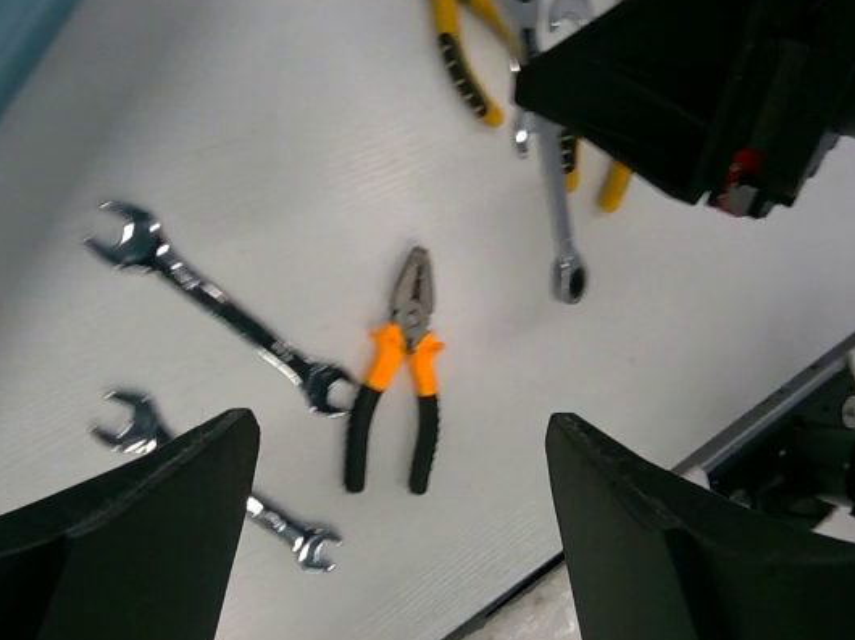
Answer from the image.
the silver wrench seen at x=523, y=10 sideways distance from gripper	2.5in right.
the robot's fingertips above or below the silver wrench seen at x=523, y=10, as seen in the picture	Below.
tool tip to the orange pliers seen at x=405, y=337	8.1in.
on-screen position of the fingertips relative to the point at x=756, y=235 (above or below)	Below.
